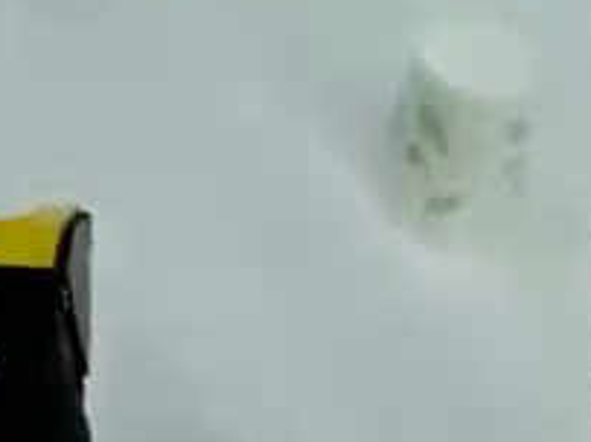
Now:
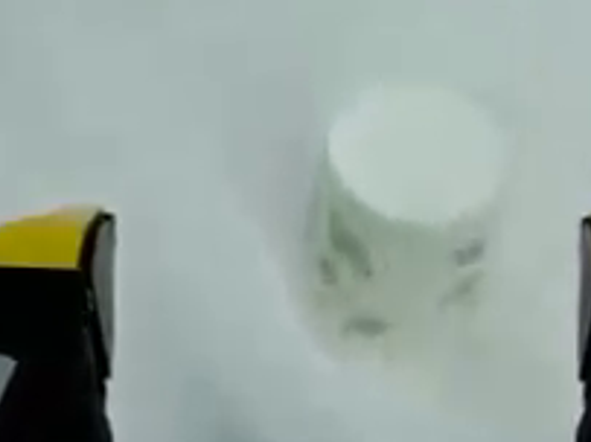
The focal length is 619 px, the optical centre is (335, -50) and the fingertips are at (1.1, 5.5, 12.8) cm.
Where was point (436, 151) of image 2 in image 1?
[491, 59]
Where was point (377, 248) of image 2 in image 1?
[452, 125]
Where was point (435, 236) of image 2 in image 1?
[493, 110]
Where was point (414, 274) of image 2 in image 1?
[478, 148]
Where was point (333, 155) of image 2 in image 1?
[421, 59]
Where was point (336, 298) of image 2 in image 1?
[419, 179]
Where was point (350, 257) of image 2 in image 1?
[433, 136]
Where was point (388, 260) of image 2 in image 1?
[460, 135]
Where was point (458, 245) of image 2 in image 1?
[508, 120]
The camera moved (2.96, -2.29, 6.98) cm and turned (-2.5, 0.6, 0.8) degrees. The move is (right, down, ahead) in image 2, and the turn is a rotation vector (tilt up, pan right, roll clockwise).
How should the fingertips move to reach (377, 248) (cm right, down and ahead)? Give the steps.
Match in image 1: (452, 125)
Lens distortion: too large to triangulate
Depth by eye ≈ 14.0 cm
Right of the camera ≈ 1.0 cm
Down from the camera ≈ 7.4 cm
From the fingertips = (right, down, depth) − fingertips = (1.0, 7.4, 14.0) − (1.1, 5.5, 12.8) = (-0.1, 1.9, 1.2) cm
Between the fingers? no
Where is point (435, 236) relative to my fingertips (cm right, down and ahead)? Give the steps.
Match in image 1: (493, 110)
Lens distortion: too large to triangulate
Depth by eye ≈ 13.5 cm
Right of the camera ≈ 2.4 cm
Down from the camera ≈ 6.8 cm
From the fingertips = (right, down, depth) − fingertips = (2.4, 6.8, 13.5) − (1.1, 5.5, 12.8) = (1.3, 1.3, 0.7) cm
Between the fingers? maybe
